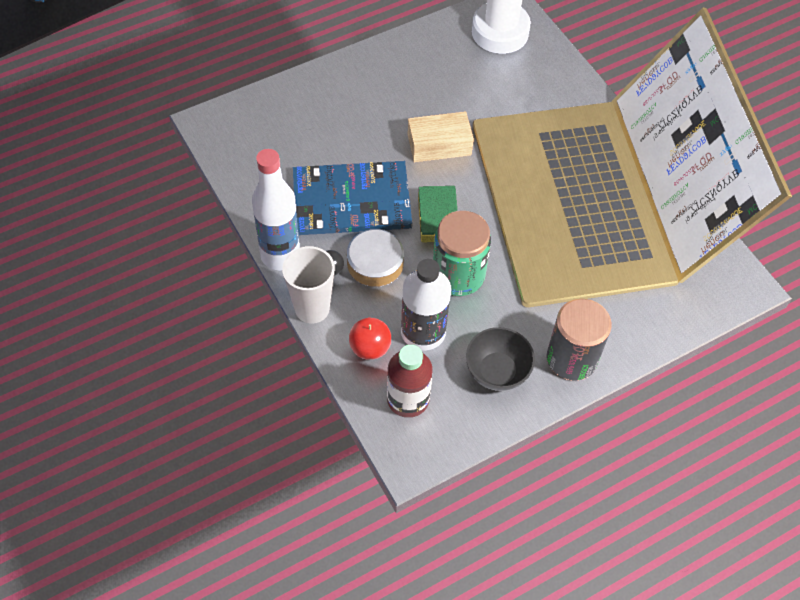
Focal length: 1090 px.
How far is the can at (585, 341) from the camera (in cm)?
146.0
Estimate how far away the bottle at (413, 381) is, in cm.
144.5
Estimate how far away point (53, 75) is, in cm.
306.4
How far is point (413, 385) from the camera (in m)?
1.431
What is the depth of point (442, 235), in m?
1.528
